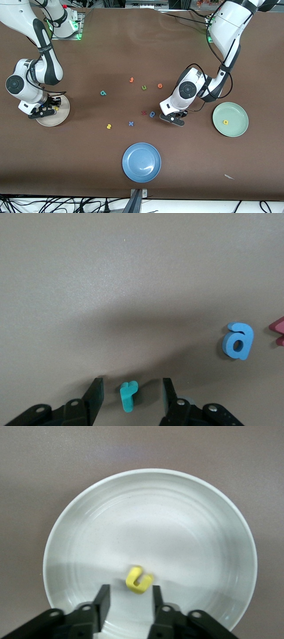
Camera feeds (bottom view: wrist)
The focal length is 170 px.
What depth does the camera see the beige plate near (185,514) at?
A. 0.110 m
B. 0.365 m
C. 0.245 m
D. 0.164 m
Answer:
D
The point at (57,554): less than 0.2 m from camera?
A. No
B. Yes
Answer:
B
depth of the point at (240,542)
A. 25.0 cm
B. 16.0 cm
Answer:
B
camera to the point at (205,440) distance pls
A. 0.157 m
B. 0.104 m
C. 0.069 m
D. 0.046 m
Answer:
A
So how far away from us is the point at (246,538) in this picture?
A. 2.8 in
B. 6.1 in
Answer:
B
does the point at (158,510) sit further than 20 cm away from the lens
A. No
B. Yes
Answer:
A
